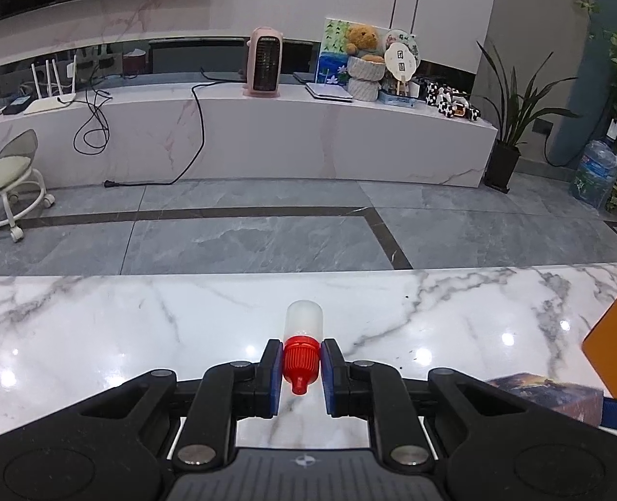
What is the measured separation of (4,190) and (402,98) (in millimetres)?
1459

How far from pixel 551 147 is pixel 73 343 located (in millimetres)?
2428

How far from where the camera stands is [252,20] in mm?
1168

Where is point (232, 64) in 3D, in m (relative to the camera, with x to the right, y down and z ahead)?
(-0.300, -0.742, 1.297)

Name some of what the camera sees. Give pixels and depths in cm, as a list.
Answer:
- bottle (302,344): 14.5 cm
- marble table (107,327): 24.3 cm

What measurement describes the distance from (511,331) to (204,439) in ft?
1.036

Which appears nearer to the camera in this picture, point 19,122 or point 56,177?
point 19,122

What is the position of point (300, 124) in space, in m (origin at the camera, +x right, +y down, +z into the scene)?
(-0.026, -0.437, 1.215)

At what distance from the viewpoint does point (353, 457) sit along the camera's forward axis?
0.198ft

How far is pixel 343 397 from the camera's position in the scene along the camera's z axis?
96 mm

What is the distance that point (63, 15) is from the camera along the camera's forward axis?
0.932m

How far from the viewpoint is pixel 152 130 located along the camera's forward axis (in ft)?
3.611

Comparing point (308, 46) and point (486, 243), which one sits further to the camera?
point (308, 46)

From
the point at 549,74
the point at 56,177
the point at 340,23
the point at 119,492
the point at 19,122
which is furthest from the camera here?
the point at 549,74

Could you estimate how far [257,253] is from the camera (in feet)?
3.223

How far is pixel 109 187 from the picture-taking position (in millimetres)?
1161

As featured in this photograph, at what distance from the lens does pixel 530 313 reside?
318mm

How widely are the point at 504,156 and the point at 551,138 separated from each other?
657 mm
